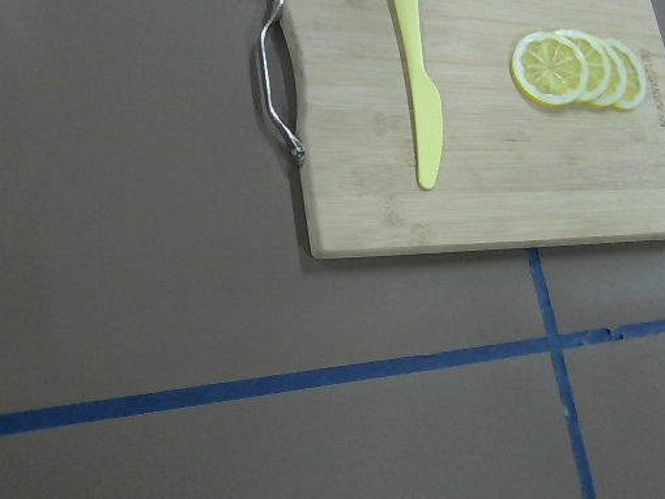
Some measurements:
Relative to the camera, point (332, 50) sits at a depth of 39.3 centimetres.
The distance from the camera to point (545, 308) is 42.1 centimetres.
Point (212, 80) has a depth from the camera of 37.5 centimetres.
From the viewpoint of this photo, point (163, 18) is 37.3 centimetres away.
